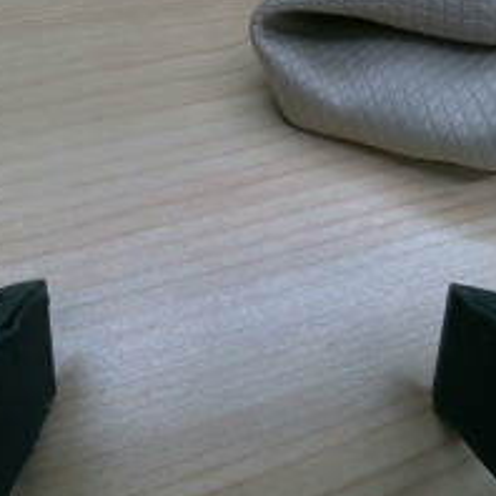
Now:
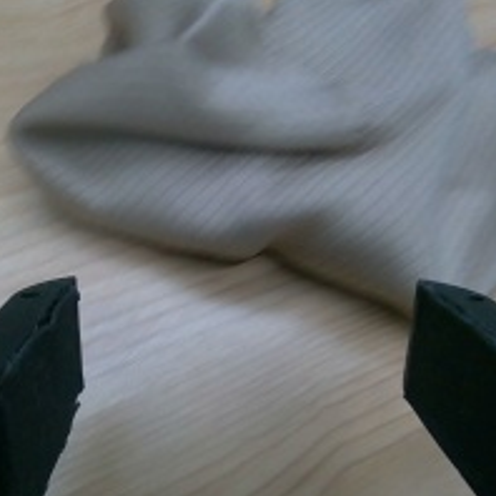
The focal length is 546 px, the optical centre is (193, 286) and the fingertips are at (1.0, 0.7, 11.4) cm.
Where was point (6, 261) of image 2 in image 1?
[225, 159]
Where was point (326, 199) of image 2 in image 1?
out of view
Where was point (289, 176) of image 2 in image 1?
out of view
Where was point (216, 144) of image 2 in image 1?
[476, 41]
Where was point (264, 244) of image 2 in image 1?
out of view
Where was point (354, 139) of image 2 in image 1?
out of view
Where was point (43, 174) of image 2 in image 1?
[280, 68]
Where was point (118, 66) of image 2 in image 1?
out of view
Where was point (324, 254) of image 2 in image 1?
out of view
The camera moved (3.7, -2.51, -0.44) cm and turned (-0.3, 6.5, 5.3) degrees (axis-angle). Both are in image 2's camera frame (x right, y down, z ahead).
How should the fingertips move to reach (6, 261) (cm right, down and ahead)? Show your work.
Match in image 1: (225, 159)
Lens distortion: small
Without the rotation = (225, 159) rotated by (0.3, -6.5, -5.3) degrees = (151, 156)
Shift in x = 151 - 6 = 145 px
Pixels from centre = 151 - 193 = -42 px
Depth = (focal length * move right - pixels from centre * move ahead) / shift = (546 * 3.7 - (-42) * (-0.44)) / 145 = (2020.2 - 18.48) / 145 = 2001.72 / 145 = 13.8 cm
Right of the camera = (x - centre x) * depth / focal length = (6 - 193) * 13.8 / 546 = -4.7 cm
Down from the camera = (y - centre y) * depth / focal length = (261 - 286) * 13.8 / 546 = -0.6 cm
From the fingertips = (right, down, depth) - fingertips = (-4.7, -0.6, 13.8) - (1.0, 0.7, 11.4) = (-5.7, -1.3, 2.4) cm
Between the fingers? no
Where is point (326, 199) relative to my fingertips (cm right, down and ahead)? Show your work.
Match in image 1: out of view, so can't triangulate
Depth: about 12.4 cm
Right of the camera = (x - centre x) * depth / focal length = (326 - 193) * 12.4 / 546 = 3.0 cm
Down from the camera = (y - centre y) * depth / focal length = (199 - 286) * 12.4 / 546 = -2.0 cm
From the fingertips = (right, down, depth) - fingertips = (3.0, -2.0, 12.4) - (1.0, 0.7, 11.4) = (2.0, -2.7, 1.0) cm
Between the fingers? no
